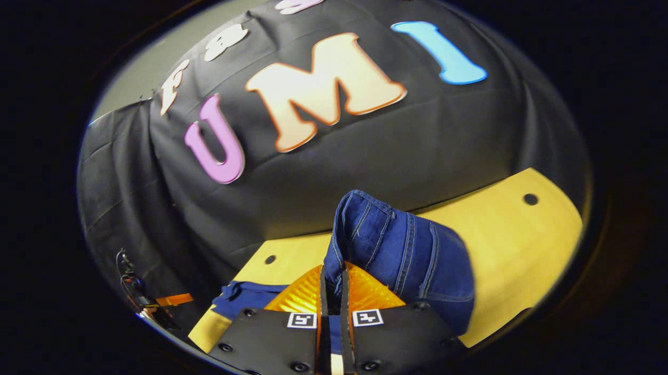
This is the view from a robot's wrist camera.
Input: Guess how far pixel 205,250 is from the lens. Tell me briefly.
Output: Pixel 205,250 has a depth from the camera of 69.6cm.
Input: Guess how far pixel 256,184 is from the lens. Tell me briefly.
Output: Pixel 256,184 has a depth from the camera of 55.3cm.
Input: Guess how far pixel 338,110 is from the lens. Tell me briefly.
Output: Pixel 338,110 has a depth from the camera of 41.3cm.
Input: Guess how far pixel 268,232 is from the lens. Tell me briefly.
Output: Pixel 268,232 has a depth from the camera of 65.4cm.
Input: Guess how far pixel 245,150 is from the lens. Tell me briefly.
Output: Pixel 245,150 has a depth from the camera of 50.4cm.
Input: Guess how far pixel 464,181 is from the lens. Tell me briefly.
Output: Pixel 464,181 has a depth from the camera of 39.9cm.
